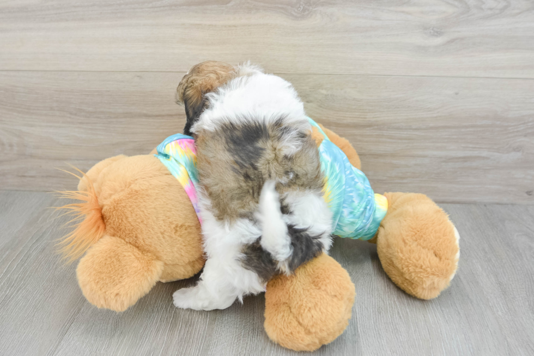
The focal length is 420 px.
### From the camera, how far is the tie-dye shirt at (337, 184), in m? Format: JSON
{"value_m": 0.499}

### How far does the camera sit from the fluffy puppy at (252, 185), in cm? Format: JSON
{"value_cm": 42.5}

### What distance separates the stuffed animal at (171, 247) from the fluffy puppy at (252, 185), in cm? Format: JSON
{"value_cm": 11.6}

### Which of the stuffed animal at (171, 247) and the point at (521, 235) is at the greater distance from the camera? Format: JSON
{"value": "point at (521, 235)"}

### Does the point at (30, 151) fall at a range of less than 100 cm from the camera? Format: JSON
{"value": true}

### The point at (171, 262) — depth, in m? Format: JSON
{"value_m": 0.464}

